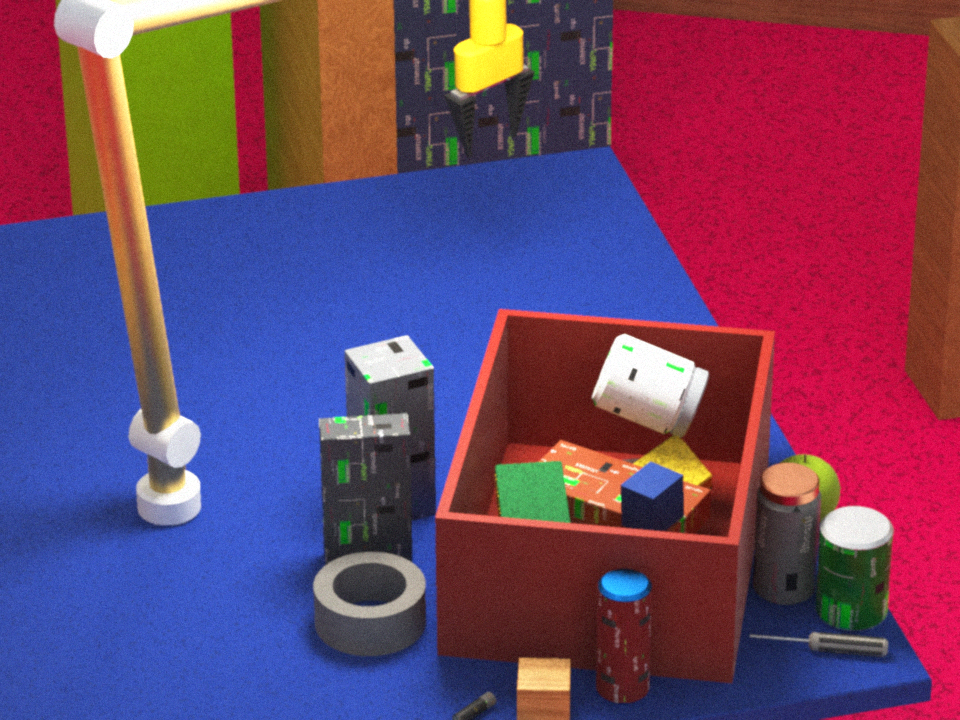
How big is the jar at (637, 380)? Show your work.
Actual size ~ 10.7 cm
Opposite edges: (603, 367), (697, 405)
Size in pixels = sqrt((697 - 603)**2 + (405 - 367)**2) = 101 px
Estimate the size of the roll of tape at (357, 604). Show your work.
Actual size ~ 11.3 cm
Opposite edges: (314, 604), (425, 604)
Size in pixels = 425 - 314 = 111 px
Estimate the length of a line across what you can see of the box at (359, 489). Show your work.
Actual size ~ 9.1 cm
Opposite edges: (322, 491), (410, 487)
Size in pixels = sqrt((410 - 322)**2 + (491 - 487)**2) = 88 px
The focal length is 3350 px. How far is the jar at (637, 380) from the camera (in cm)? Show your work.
Depth = focal length * actual size / size in pixels = 3350 * 10.7 / 101 = 354.9 cm
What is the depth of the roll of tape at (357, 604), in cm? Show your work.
Depth = focal length * actual size / size in pixels = 3350 * 11.3 / 111 = 341.0 cm
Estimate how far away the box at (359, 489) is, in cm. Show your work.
Depth = focal length * actual size / size in pixels = 3350 * 9.1 / 88 = 346.4 cm
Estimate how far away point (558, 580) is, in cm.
332.0
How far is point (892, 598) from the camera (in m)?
4.821
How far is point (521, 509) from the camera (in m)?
3.378
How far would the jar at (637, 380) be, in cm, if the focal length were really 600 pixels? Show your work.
Depth = focal length * actual size / size in pixels = 600 * 10.7 / 101 = 63.6 cm
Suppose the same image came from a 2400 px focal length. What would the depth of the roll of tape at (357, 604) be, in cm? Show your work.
Depth = focal length * actual size / size in pixels = 2400 * 11.3 / 111 = 244.3 cm
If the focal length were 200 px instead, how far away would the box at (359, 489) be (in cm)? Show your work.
Depth = focal length * actual size / size in pixels = 200 * 9.1 / 88 = 20.7 cm
